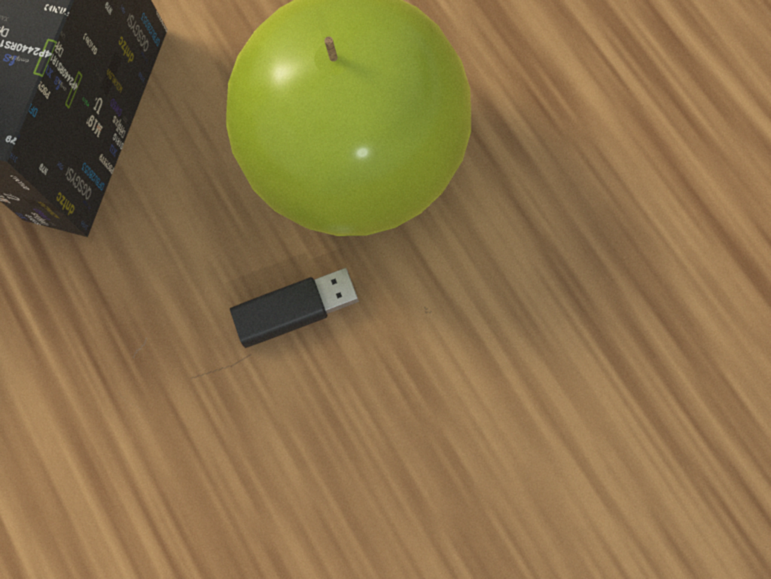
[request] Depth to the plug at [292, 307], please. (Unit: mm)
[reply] Roughly 366mm
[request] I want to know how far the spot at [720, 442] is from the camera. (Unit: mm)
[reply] Roughly 349mm
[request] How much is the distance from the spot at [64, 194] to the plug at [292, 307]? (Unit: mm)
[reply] Roughly 87mm
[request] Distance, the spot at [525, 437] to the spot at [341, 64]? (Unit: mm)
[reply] Roughly 135mm
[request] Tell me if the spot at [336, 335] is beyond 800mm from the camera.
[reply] Nope
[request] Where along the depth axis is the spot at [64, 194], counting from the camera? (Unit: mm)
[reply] Roughly 365mm
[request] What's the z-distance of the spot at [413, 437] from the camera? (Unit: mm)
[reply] Roughly 359mm
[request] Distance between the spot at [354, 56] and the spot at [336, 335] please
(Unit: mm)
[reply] Roughly 100mm
